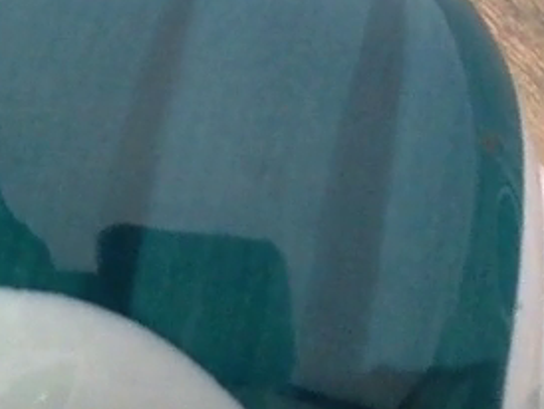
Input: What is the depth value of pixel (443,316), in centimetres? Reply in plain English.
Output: Pixel (443,316) lies at roughly 6.6 cm from the camera.
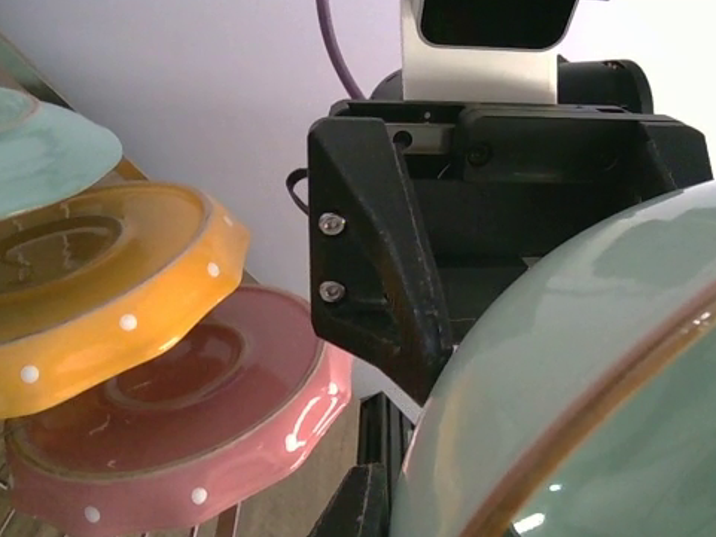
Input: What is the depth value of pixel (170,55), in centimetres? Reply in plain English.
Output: Pixel (170,55) lies at roughly 66.1 cm from the camera.
